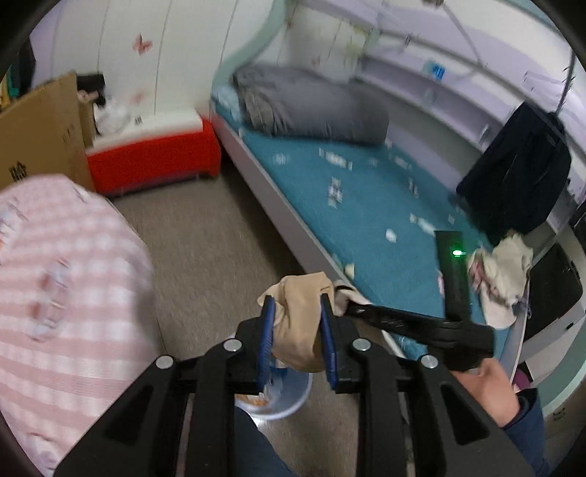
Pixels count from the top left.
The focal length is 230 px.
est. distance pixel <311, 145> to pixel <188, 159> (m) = 0.679
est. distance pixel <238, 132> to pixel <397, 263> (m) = 0.895
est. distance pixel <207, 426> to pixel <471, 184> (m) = 1.378
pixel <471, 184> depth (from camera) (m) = 0.922
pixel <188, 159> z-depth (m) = 1.096
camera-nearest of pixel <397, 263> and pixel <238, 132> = pixel <397, 263>
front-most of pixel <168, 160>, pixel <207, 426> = pixel <207, 426>
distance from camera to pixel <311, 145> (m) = 1.022
